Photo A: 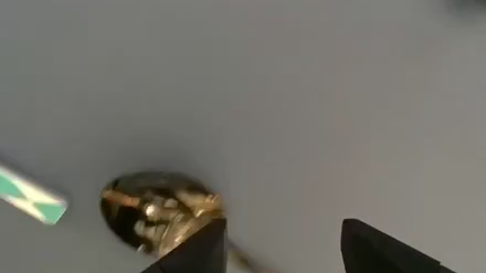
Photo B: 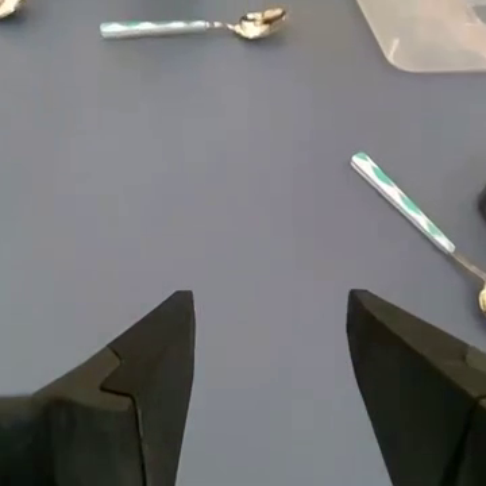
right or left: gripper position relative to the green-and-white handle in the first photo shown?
right
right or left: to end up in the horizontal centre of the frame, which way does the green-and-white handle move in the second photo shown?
left
